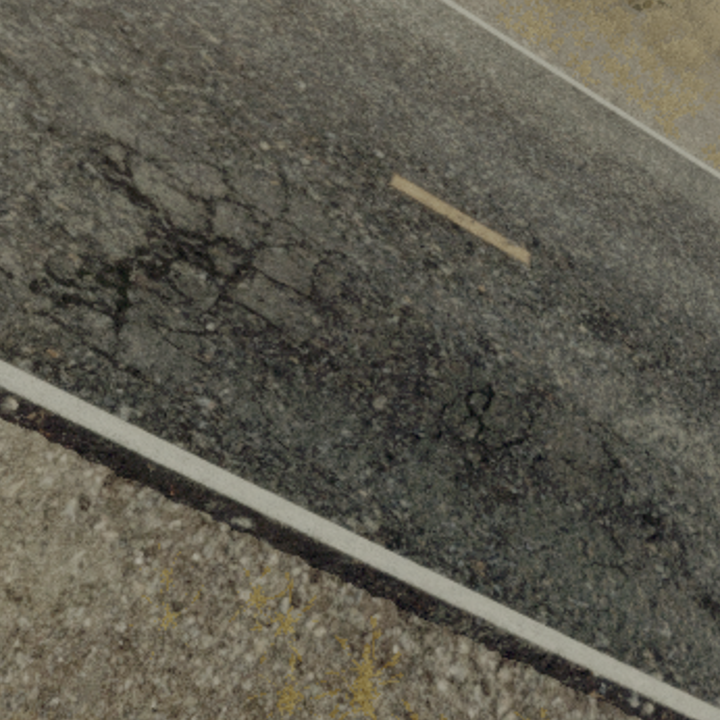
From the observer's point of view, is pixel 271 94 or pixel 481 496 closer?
pixel 481 496

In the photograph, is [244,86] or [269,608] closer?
[269,608]

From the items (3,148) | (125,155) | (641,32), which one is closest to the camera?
(3,148)

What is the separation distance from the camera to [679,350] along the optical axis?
805cm

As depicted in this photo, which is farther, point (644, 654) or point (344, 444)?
point (644, 654)

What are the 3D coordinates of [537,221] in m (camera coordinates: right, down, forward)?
(2.01, -1.63, 7.79)

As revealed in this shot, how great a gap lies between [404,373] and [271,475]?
1.62 metres

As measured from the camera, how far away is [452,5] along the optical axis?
887 cm

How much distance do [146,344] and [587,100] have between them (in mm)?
7352

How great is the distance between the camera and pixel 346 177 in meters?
6.70

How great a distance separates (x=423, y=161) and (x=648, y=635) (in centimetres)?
507

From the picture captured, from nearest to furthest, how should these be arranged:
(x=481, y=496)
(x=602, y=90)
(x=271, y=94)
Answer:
(x=481, y=496)
(x=271, y=94)
(x=602, y=90)

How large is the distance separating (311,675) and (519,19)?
9125 mm

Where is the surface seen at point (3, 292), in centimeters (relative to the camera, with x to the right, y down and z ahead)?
(-274, -53, 482)

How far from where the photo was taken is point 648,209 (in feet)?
29.2

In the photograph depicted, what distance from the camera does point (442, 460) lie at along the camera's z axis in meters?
6.12

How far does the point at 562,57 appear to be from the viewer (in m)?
9.89

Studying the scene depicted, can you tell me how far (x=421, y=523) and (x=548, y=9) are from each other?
8.47 metres

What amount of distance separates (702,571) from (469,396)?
2.89 m

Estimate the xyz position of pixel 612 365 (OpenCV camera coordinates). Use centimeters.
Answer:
(266, 1, 748)

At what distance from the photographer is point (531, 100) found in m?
8.73

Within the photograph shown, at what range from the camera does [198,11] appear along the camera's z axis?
660 centimetres

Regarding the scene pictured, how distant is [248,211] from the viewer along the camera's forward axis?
6022mm
